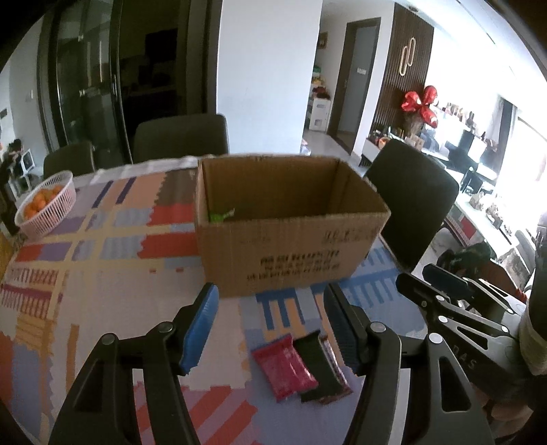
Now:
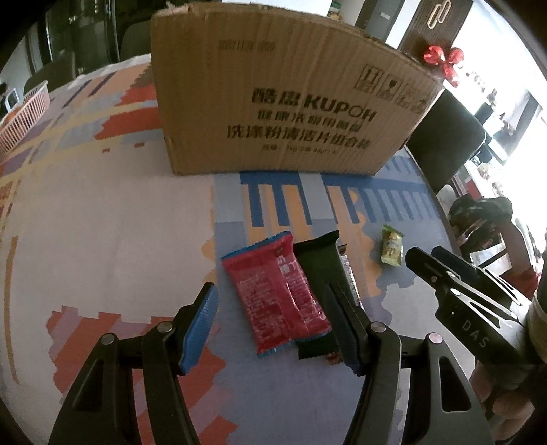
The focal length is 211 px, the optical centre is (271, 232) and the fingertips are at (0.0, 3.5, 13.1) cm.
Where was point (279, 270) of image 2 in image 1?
[285, 356]
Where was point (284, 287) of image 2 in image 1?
[289, 365]
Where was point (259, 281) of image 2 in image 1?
[274, 362]
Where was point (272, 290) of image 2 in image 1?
[282, 367]
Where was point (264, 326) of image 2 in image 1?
[279, 386]
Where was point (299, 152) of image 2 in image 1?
[293, 279]
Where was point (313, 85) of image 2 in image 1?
[295, 250]
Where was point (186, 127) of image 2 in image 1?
[222, 278]
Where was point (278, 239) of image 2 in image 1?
[283, 338]
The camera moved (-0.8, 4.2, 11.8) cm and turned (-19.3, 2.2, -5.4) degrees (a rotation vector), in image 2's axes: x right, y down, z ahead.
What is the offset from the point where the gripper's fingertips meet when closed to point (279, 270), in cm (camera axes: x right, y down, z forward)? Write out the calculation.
In image 1: (285, 356)
Lens distortion: too large to triangulate
Estimated depth ≈ 14.2 cm
Right of the camera = (x - centre x) * depth / focal length = (279 - 271) * 14.2 / 211 = 0.5 cm
Down from the camera = (y - centre y) * depth / focal length = (270 - 232) * 14.2 / 211 = 2.6 cm
Offset = (right, down, depth) - fingertips = (0.5, 2.6, 14.2) - (0.0, 3.5, 13.1) = (0.5, -0.9, 1.1) cm
Between the fingers? maybe
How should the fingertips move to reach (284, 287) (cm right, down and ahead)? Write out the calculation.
In image 1: (289, 365)
Lens distortion: large, but it mostly cancels out here
Corrected for the turn = (289, 365) rotated by (19.3, -2.2, 5.4) degrees = (271, 281)
Parallax in x = 271 - 284 = -13 px
Pixels from centre = 271 - 271 = 0 px
Depth = (focal length * move right - pixels from centre * move ahead) / parallax = (211 * (-0.8) - 0 * 11.8) / (-13) = (-168.8 - 0) / (-13) = -168.8 / (-13) = 13.0 cm
Right of the camera = (x - centre x) * depth / focal length = (284 - 271) * 13.0 / 211 = 0.8 cm
Down from the camera = (y - centre y) * depth / focal length = (287 - 232) * 13.0 / 211 = 3.4 cm
Offset = (right, down, depth) - fingertips = (0.8, 3.4, 13.0) - (0.0, 3.5, 13.1) = (0.8, -0.1, -0.1) cm
Between the fingers? yes
